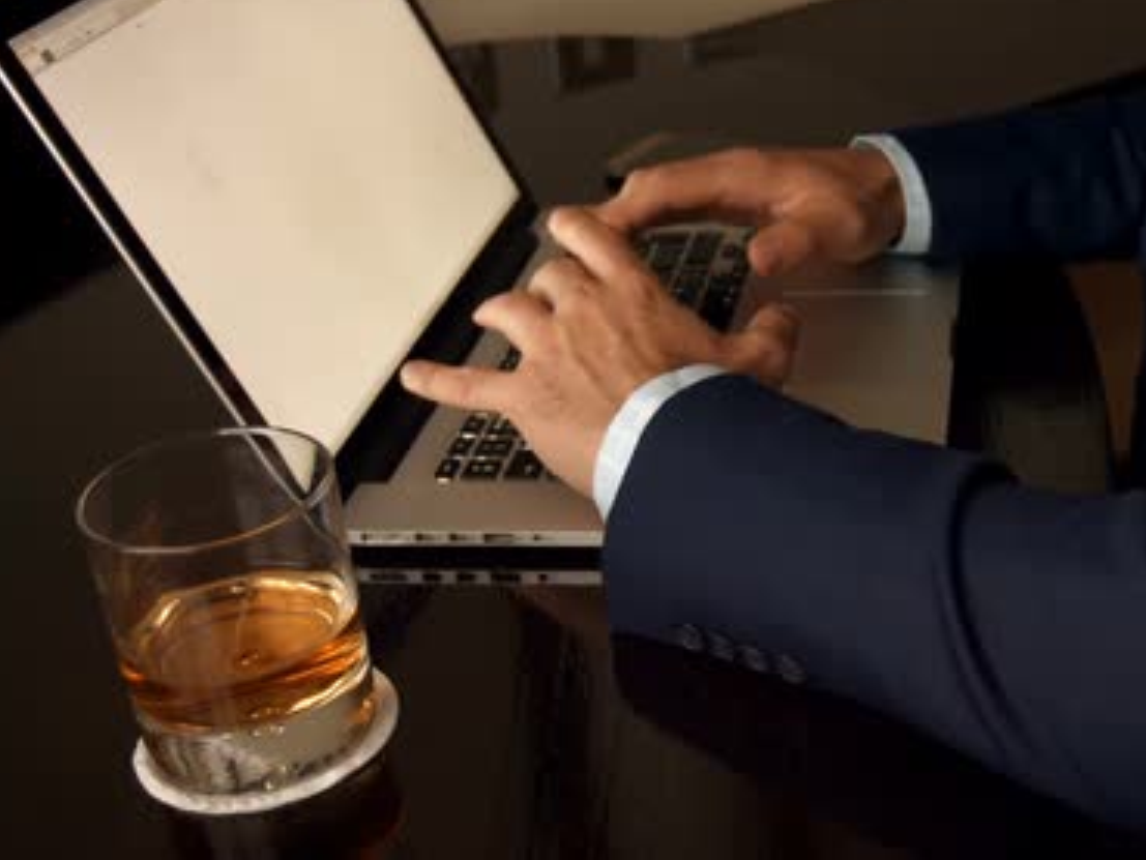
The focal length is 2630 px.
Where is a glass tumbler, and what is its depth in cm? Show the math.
Pixel: (234, 616)
Edge pixels: (191, 436), (277, 802)
Span in the image = √((277 − 191)² + (802 − 436)²) = 376 px
Physical span ≈ 9.9 cm
Depth = focal length × physical span ÷ span in the image = 2630 × 9.9 ÷ 376 = 69.2 cm
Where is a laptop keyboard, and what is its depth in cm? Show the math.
Pixel: (681, 274)
Edge pixels: (442, 482), (743, 231)
Span in the image = √((743 − 442)² + (482 − 231)²) = 392 px
Physical span ≈ 13.6 cm
Depth = focal length × physical span ÷ span in the image = 2630 × 13.6 ÷ 392 = 91.2 cm
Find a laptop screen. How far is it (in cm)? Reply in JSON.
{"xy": [284, 150], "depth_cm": 83.7}
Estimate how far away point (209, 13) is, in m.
0.828
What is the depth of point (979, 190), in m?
0.943
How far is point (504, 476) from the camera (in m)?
0.789
